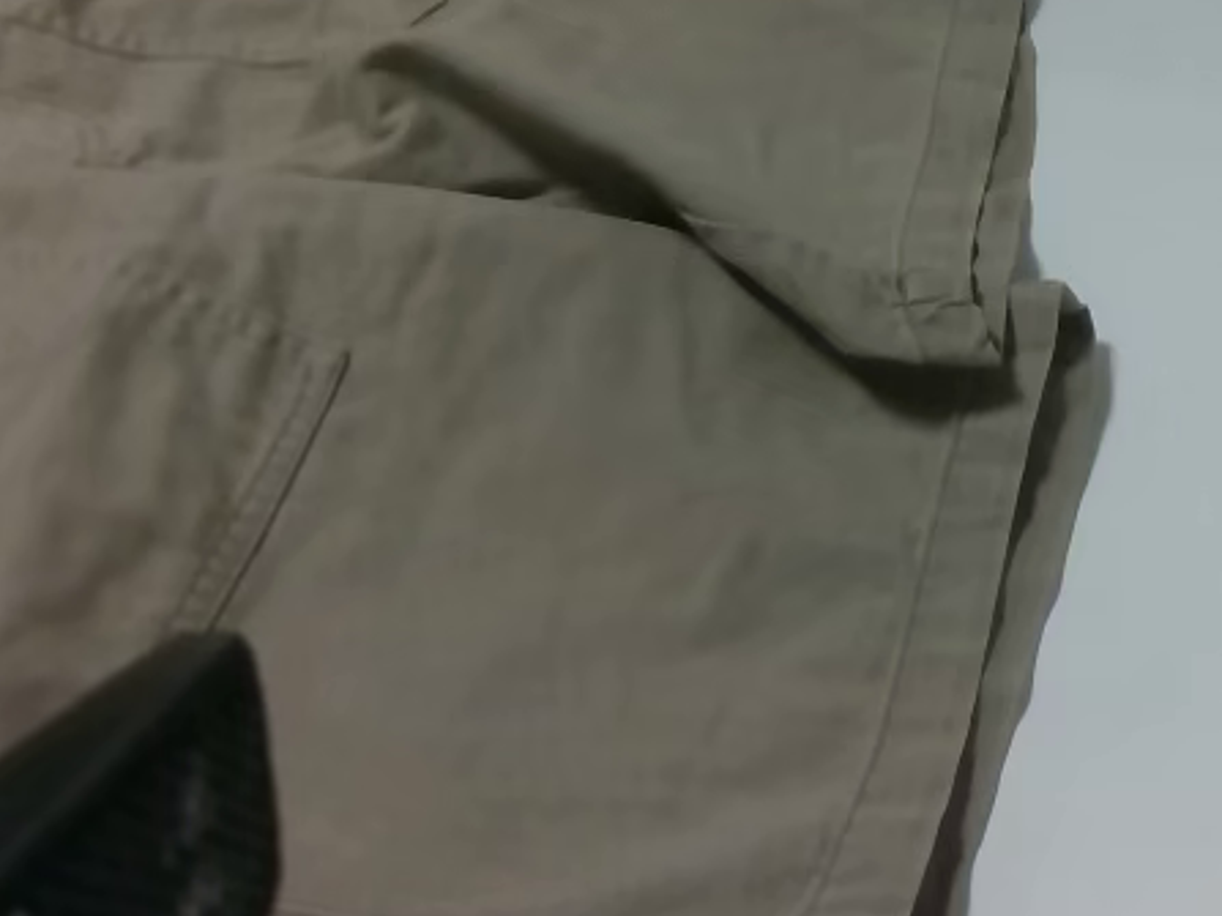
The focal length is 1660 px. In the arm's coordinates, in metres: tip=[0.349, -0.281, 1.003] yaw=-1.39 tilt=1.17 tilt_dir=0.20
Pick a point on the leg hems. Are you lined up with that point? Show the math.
Leg hems: at (988, 337)
Going straight down, the gripper lands: below the picture
Error right in the picture ≈ 0.032 m
Error up in the picture ≈ 0.237 m
Picture right, in the arm's axes = (cos(yaw), sin(yaw)) = (cos(-1.39), sin(-1.39)) = (0.180, -0.984)
Picture up, in the arm's axes = (-sin(yaw), cos(yaw)) = (0.984, 0.180)
Move = error right × picture right + error up × picture up = 0.032 × (0.180, -0.984) + 0.237 × (0.984, 0.180) = (0.239, 0.011) m
Goal = tip + move = (0.349, -0.281) + (0.239, 0.011) = (0.588, -0.270) m
Distance to move = √(0.239² + 0.011²) = 0.239 m
Lined up (within 0.02 m)? 0.239 ≥ 0.02, so no
